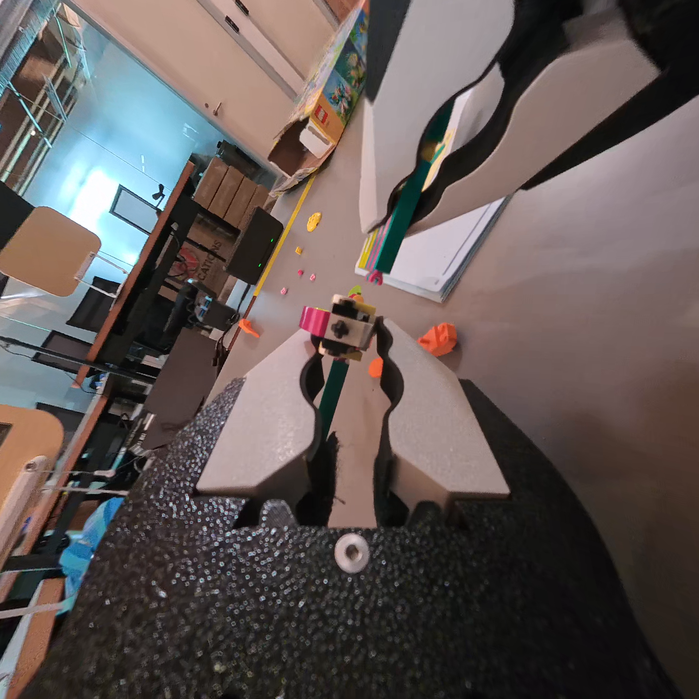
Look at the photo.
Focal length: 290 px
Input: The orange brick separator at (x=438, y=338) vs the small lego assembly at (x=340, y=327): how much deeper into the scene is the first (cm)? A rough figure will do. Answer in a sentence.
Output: The depth gap between the small lego assembly at (x=340, y=327) and the farther orange brick separator at (x=438, y=338) is 10 centimetres.
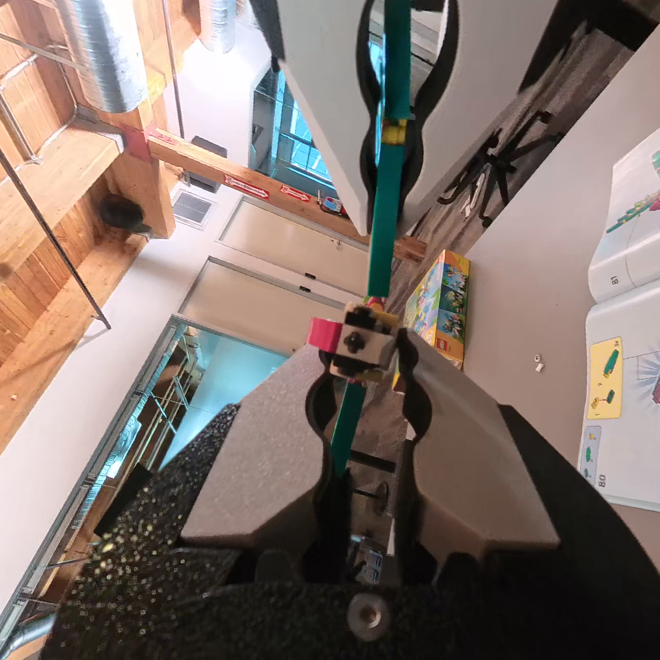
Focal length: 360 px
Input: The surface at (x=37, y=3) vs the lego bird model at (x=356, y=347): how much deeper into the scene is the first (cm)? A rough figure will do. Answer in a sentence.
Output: The depth gap between the lego bird model at (x=356, y=347) and the farther surface at (x=37, y=3) is 294 centimetres.
